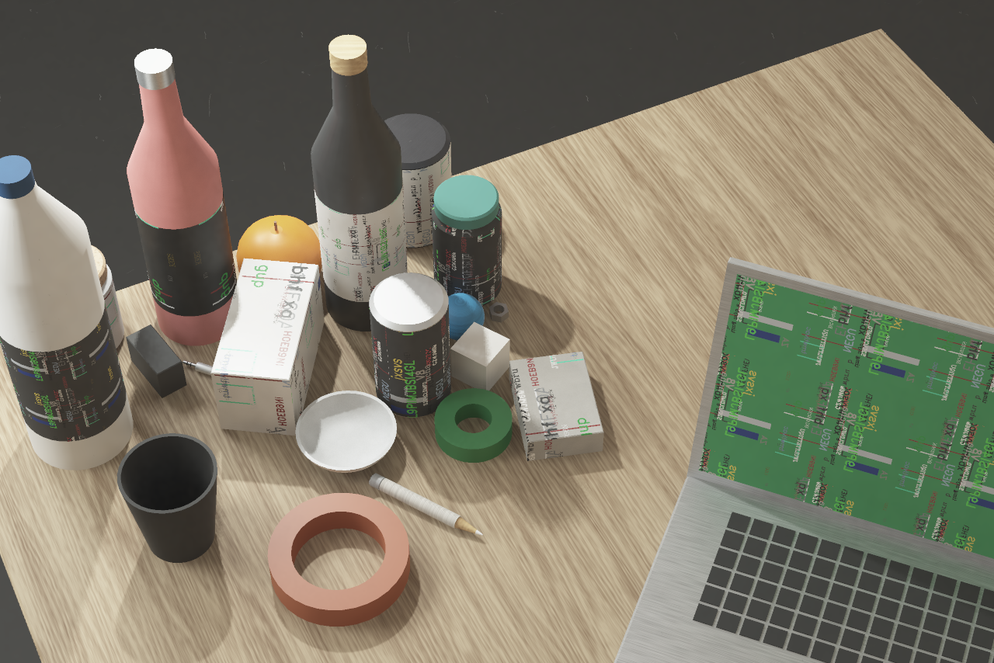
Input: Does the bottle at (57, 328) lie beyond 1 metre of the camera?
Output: yes
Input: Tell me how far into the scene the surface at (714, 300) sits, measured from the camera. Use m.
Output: The surface at (714, 300) sits about 1.69 metres away.
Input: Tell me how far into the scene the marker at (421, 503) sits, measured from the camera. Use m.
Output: Looks like 1.53 metres.
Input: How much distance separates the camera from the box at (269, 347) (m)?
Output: The depth is 1.55 metres.
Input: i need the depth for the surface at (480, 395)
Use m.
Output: Somewhere near 1.59 metres.
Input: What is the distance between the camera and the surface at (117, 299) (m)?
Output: Roughly 1.69 metres from the viewpoint.
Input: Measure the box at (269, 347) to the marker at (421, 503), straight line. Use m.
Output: Somewhere around 0.18 metres.
